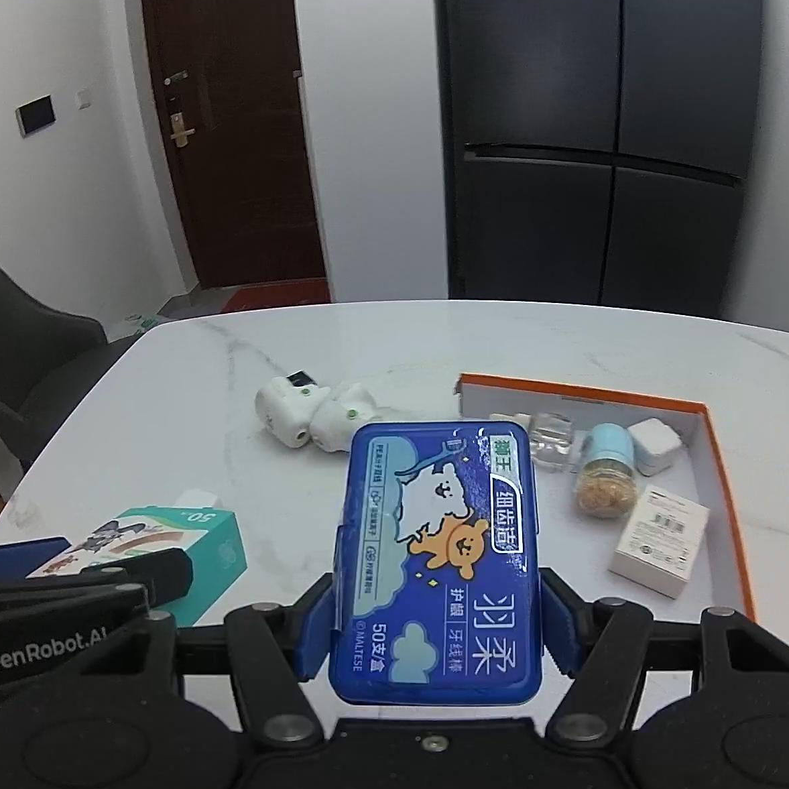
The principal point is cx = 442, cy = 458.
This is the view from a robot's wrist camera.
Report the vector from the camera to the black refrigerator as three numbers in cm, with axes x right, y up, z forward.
(42.5, 89.1, 101.6)

